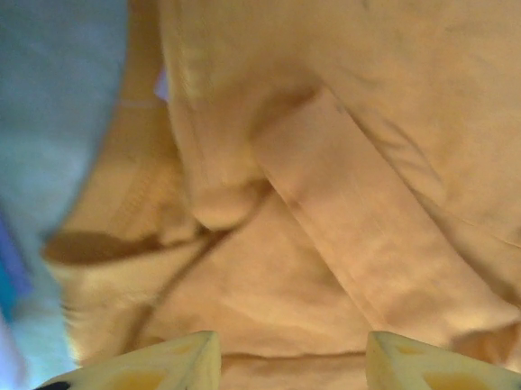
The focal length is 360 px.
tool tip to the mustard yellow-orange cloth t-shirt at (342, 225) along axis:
7.0 cm.
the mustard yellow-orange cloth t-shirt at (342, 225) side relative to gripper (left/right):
Right.
